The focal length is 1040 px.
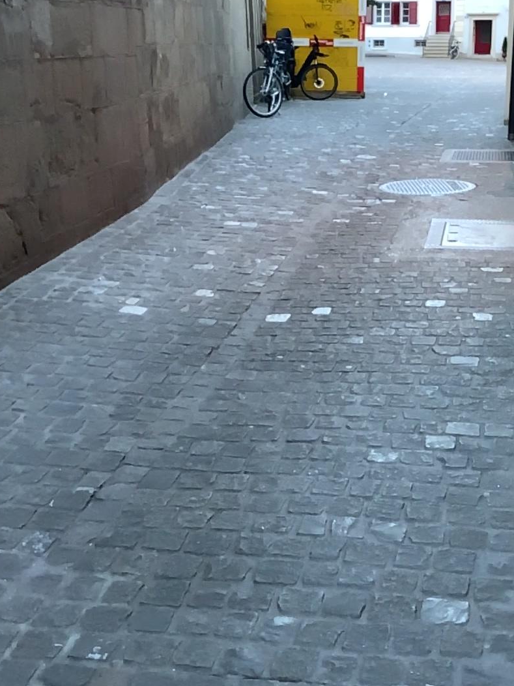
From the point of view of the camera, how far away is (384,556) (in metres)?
2.52

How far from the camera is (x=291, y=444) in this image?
3175 millimetres

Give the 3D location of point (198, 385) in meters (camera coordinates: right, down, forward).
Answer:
(-0.20, 0.14, 3.67)

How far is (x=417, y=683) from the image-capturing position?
2.06 metres

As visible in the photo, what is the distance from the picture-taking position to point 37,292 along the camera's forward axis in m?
4.71

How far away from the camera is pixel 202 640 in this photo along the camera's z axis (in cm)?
225

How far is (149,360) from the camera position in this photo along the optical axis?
12.8ft

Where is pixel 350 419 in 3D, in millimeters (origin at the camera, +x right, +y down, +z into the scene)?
(294, 240, 3327)

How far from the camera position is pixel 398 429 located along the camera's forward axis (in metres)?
3.23

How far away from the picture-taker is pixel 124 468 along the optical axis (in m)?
3.06

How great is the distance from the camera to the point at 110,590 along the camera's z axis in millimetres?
2453

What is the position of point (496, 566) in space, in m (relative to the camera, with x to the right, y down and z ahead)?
(0.55, 0.51, 2.44)
